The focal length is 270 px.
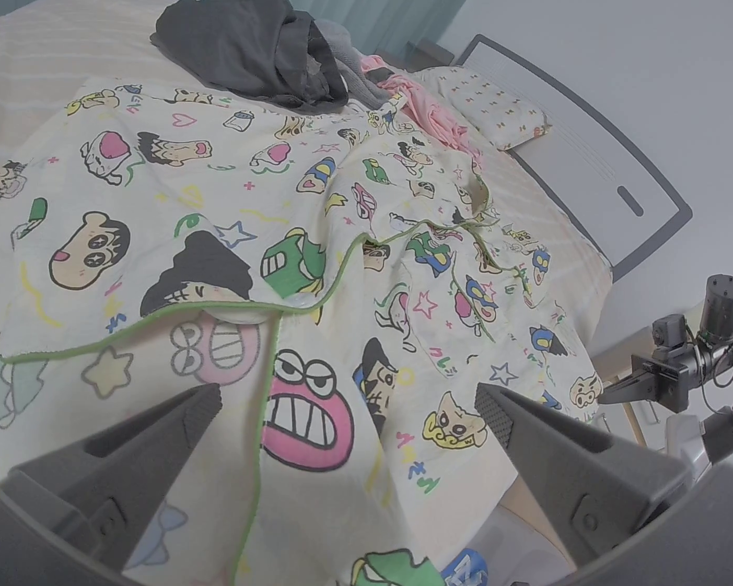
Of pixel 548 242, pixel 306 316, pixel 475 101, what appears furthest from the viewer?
pixel 475 101

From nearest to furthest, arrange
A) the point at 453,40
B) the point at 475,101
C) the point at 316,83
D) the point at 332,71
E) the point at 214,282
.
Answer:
the point at 214,282 < the point at 316,83 < the point at 332,71 < the point at 475,101 < the point at 453,40

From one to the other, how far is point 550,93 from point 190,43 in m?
1.509

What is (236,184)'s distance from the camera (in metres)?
0.171

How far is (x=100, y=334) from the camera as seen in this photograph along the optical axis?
81 millimetres

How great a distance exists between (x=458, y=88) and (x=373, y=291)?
4.682 feet

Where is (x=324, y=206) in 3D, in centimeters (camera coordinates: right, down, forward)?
(-2.9, -6.0, 18.0)

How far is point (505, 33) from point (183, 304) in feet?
6.421

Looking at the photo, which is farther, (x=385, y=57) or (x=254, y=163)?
(x=385, y=57)

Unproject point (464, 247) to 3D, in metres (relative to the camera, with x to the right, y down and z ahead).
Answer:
(0.104, -0.046, 0.275)

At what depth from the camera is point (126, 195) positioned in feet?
0.384

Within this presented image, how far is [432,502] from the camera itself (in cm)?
13.5

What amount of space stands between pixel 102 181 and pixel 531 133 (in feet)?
4.878

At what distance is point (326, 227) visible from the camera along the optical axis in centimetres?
16.6

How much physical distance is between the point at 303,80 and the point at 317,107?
53 millimetres

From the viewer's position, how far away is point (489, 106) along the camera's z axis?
1.048m

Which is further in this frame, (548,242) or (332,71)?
(548,242)

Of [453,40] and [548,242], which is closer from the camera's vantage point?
[548,242]

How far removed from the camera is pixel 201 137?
0.177 m

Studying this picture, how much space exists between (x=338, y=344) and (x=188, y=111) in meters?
0.243

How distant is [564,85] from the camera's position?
906 mm

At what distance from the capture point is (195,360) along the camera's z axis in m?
0.108

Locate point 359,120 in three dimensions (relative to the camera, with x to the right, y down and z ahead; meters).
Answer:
(-0.007, -0.231, 0.321)
